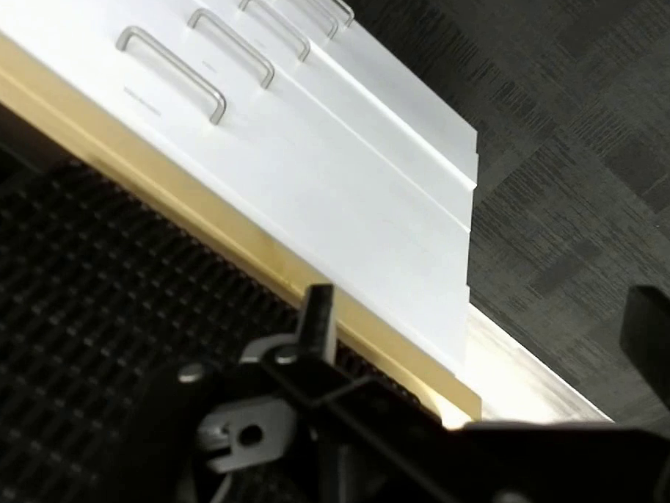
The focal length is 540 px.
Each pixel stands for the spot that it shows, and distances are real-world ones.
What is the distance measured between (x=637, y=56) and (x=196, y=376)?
1.222 metres

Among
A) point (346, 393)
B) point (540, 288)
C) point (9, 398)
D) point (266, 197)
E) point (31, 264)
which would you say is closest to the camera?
point (346, 393)

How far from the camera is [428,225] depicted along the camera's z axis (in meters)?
0.685

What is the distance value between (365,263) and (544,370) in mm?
1183

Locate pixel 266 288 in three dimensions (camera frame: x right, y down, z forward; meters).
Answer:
(-0.050, 0.028, 0.409)

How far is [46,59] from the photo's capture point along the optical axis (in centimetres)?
44.6

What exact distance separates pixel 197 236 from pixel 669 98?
42.61 inches

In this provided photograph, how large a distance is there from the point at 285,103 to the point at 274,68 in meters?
0.071

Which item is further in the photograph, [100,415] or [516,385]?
[516,385]

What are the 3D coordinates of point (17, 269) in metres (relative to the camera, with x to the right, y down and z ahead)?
(-0.174, 0.010, 0.313)

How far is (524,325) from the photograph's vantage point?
57.06 inches

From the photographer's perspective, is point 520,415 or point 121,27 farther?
point 520,415

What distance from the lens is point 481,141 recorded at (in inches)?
48.28

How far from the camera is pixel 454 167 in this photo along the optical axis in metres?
0.877

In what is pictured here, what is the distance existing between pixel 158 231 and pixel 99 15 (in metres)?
0.269

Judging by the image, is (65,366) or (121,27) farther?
(121,27)

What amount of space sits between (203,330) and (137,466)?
276 millimetres

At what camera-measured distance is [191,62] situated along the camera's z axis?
57.7 cm

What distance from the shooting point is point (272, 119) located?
0.612 metres

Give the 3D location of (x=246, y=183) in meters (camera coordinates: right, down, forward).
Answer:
(-0.080, -0.063, 0.505)

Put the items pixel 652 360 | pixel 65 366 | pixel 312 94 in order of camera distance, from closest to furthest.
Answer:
pixel 652 360 → pixel 65 366 → pixel 312 94

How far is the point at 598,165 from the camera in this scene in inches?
46.82

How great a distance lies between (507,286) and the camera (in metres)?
1.403
